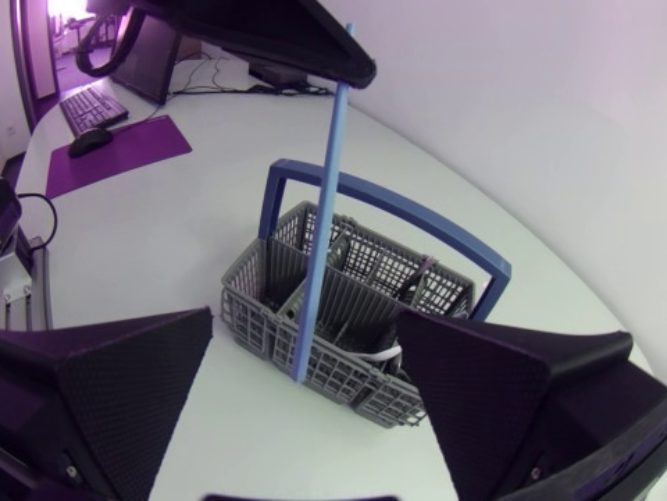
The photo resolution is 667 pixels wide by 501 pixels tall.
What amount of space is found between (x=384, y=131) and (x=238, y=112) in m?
0.413

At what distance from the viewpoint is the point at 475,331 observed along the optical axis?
2.55 inches

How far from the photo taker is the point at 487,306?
0.754ft

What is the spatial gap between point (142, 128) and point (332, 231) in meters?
0.640

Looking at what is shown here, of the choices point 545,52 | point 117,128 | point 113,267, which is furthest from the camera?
point 117,128

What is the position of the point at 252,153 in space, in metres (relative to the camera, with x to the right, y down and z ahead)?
(-0.173, -0.207, 0.640)

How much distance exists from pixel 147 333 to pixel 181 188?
1.762 ft

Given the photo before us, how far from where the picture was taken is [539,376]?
0.042 meters

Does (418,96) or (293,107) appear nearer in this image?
(418,96)

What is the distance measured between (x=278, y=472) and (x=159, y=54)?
102.3cm

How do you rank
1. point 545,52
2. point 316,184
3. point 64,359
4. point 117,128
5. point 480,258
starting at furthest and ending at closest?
point 117,128
point 545,52
point 316,184
point 480,258
point 64,359

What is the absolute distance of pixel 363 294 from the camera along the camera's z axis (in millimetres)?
302

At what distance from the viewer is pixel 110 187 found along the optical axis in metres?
0.495

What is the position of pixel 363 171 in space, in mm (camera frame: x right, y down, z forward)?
(65, -167, 661)

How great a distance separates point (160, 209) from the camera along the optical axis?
0.479 m

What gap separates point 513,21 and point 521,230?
467 millimetres

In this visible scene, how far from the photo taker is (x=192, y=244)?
0.441 meters

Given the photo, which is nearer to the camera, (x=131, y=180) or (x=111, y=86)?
(x=131, y=180)

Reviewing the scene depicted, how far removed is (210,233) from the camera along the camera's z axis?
1.521 ft

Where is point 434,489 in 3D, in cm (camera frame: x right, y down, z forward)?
(11.6, 26.2, 26.1)

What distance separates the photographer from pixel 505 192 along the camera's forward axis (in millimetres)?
672

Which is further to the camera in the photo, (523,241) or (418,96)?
(418,96)

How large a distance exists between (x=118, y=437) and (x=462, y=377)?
0.078m
